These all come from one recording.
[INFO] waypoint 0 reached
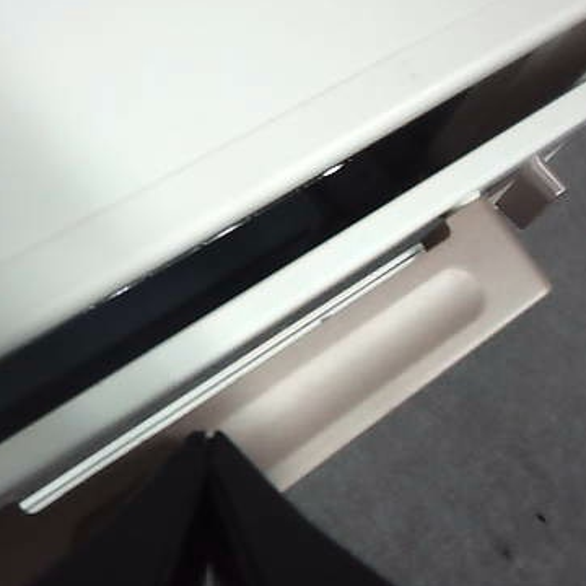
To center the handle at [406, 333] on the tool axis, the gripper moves 4 centimetres right and 2 centimetres up.
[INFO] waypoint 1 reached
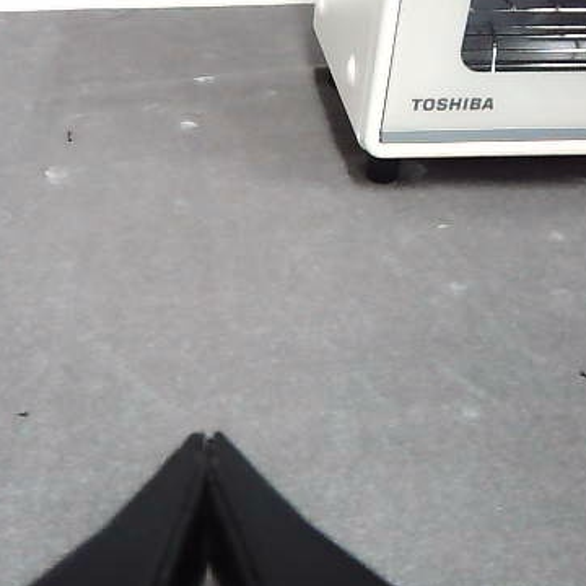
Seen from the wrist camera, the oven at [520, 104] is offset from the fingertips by 16 centimetres right.
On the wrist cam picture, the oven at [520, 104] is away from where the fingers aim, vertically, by 4 centimetres up.
